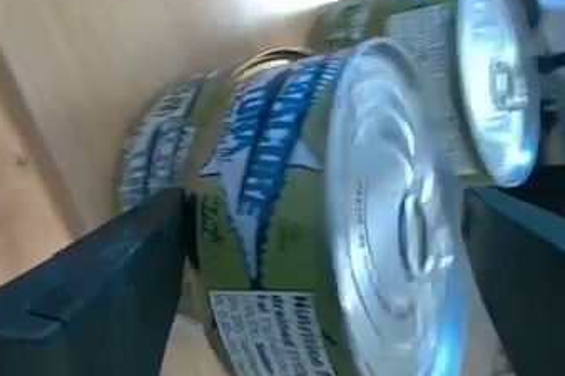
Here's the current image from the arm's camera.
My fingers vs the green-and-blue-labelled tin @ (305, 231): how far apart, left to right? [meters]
left by 0.006 m
